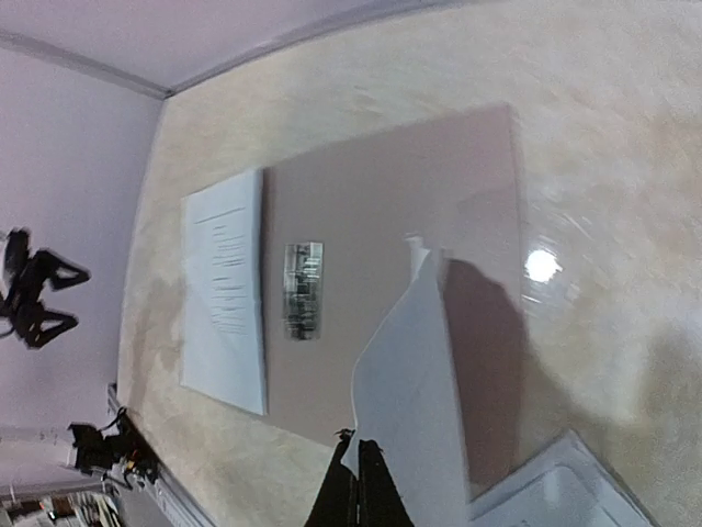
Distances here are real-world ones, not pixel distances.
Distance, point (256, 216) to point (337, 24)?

266 mm.

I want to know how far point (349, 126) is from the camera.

372 mm.

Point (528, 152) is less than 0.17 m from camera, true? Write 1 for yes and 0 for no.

0

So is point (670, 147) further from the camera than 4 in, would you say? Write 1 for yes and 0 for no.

1

